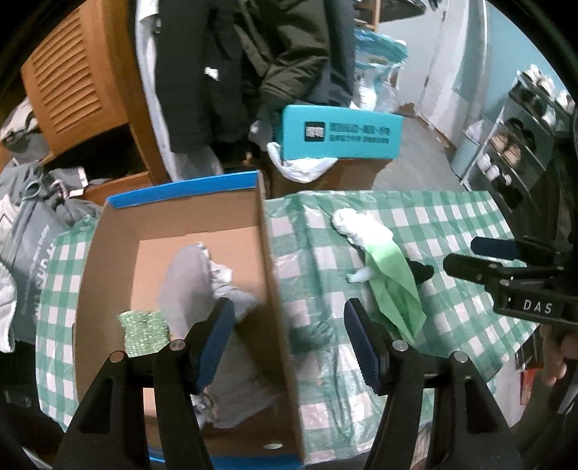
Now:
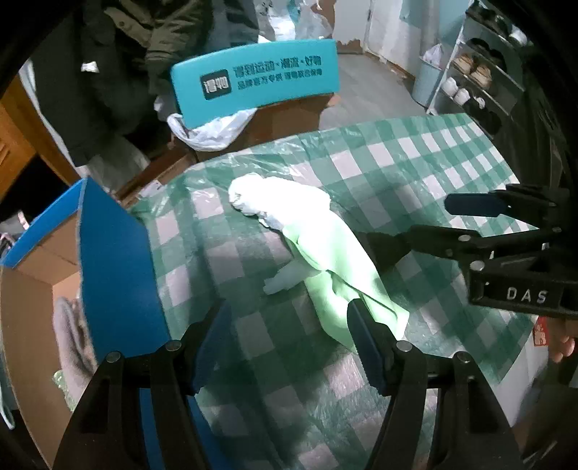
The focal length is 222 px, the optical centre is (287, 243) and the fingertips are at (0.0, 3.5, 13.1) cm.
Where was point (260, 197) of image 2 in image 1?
[355, 224]
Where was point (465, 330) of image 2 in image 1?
[461, 339]
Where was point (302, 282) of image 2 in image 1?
[368, 281]
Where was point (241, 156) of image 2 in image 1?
[338, 195]
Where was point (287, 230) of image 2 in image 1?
[367, 247]
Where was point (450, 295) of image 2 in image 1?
[453, 313]
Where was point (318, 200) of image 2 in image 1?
[387, 234]
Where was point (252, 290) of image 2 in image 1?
[340, 278]
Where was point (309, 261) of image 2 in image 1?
[379, 268]
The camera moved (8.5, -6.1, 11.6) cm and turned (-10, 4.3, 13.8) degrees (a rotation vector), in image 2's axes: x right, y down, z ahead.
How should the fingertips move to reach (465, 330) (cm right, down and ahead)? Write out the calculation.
Match in image 1: (461, 339)
Lens distortion: too large to triangulate
Depth ≈ 18.0 cm
Right of the camera ≈ 20.7 cm
Down from the camera ≈ 10.1 cm
Offset = (right, down, depth) - fingertips = (20.7, 10.1, 18.0) - (0.0, 3.5, 13.1) = (20.7, 6.6, 4.9) cm
If I closed now, would that point be between the fingertips? no
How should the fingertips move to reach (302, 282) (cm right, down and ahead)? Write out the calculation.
Match in image 1: (368, 281)
Lens distortion: small
Without the rotation = (368, 281) rotated by (10, -4.3, -13.8) degrees = (351, 224)
Shift in y = 224 - 282 = -58 px
Pixels from centre = 224 - 243 = -19 px
Depth = (focal length × move down - pixels from centre × move ahead) / shift = (222 × (-6.1) - (-19) × 11.6) / (-58) = (-1354.2 - (-220.4)) / (-58) = -1133.8 / (-58) = 19.5 cm
Right of the camera = (x - centre x) × depth / focal length = (302 - 287) × 19.5 / 222 = 1.3 cm
Down from the camera = (y - centre y) × depth / focal length = (282 - 243) × 19.5 / 222 = 3.4 cm
Offset = (right, down, depth) - fingertips = (1.3, 3.4, 19.5) - (0.0, 3.5, 13.1) = (1.3, -0.1, 6.4) cm
If I closed now, would that point be between the fingertips? no
